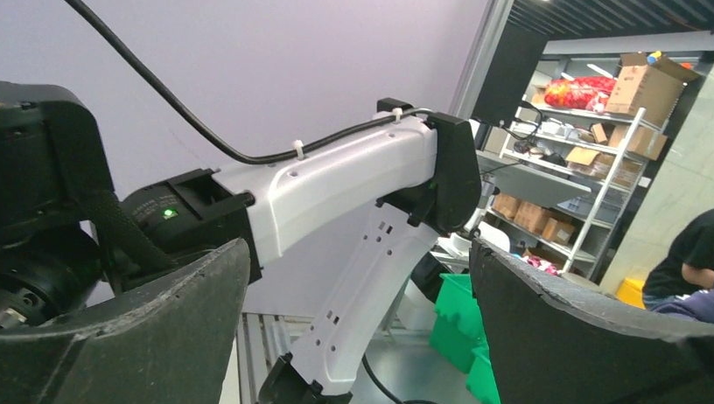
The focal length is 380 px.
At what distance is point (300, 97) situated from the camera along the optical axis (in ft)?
1.937

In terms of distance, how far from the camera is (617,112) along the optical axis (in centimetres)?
325.5

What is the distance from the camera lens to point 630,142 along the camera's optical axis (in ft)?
10.524

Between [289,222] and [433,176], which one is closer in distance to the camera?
[289,222]

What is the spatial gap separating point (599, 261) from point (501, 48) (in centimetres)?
339.5

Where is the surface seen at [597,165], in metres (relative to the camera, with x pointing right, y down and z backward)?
(2.197, -0.332, -3.384)

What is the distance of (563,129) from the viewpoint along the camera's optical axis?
3741 mm

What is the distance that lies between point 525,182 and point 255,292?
65.8cm

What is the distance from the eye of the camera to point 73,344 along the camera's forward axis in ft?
0.197

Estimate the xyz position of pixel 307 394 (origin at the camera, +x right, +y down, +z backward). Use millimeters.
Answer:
(-48, 187, -362)

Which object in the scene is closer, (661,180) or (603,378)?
(603,378)

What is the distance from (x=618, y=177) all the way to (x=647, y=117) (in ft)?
1.857

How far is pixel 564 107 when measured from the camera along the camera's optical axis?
3.753 metres

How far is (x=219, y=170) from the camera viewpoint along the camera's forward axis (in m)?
0.261

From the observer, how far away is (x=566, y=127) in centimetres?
371.0

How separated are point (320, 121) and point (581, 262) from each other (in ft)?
12.103

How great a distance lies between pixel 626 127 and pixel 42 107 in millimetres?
4029

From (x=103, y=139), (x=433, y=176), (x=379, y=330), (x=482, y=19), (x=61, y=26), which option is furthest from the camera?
(x=379, y=330)

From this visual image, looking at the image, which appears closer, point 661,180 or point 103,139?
point 103,139

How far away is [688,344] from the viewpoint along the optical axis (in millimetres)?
49

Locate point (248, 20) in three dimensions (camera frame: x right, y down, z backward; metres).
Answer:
(-0.154, -0.256, -0.531)

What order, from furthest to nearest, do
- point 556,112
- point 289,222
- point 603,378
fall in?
point 556,112 > point 289,222 > point 603,378

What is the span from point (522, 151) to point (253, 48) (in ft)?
12.665
